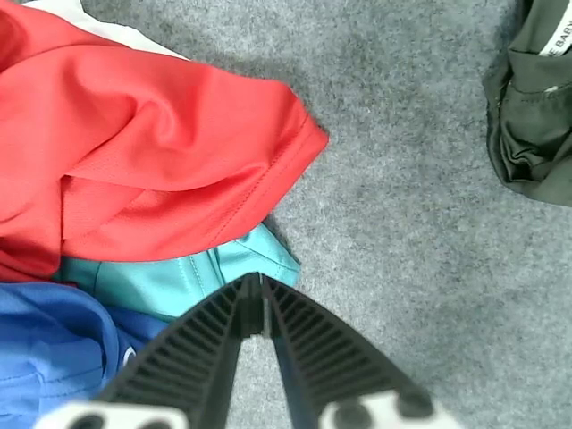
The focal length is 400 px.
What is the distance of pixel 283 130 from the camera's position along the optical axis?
208 mm

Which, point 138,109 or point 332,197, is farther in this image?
point 332,197

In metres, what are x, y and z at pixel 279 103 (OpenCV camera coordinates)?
(-0.003, -0.056, 0.200)

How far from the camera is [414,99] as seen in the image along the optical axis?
225 mm

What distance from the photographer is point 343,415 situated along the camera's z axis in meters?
0.073

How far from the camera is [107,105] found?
0.176 m

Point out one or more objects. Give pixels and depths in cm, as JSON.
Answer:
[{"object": "blue shirt", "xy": [46, 349], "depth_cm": 16.2}, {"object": "teal shirt", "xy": [197, 277], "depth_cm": 22.0}, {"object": "red shirt", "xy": [152, 152], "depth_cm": 18.5}]

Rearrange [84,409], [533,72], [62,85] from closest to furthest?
[84,409]
[62,85]
[533,72]

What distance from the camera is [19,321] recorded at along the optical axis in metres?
0.166

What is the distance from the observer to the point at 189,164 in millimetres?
192

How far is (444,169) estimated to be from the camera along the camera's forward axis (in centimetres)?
23.1

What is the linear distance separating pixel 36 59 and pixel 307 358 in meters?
0.166

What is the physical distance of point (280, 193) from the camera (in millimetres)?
220

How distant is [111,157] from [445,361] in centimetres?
22.3

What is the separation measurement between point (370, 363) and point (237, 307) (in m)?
0.042

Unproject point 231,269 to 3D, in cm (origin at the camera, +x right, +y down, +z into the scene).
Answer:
(-3.1, 3.1, 23.0)

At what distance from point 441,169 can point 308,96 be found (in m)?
0.086
